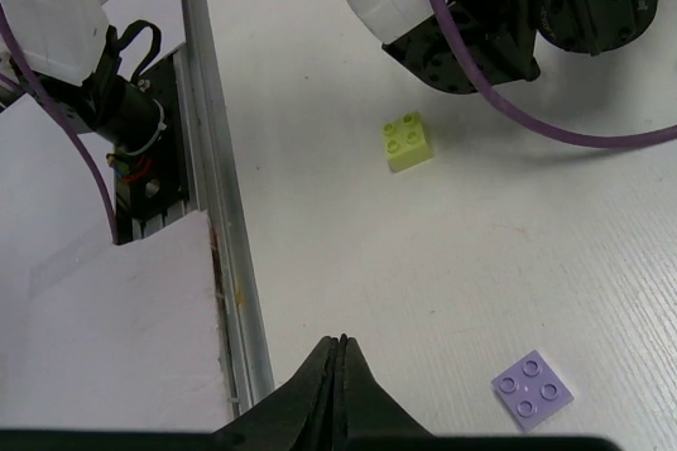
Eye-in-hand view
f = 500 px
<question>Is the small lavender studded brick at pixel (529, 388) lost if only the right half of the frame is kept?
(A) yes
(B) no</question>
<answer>(B) no</answer>
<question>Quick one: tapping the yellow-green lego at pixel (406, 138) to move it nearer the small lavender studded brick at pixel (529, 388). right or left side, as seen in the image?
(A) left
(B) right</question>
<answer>(A) left</answer>
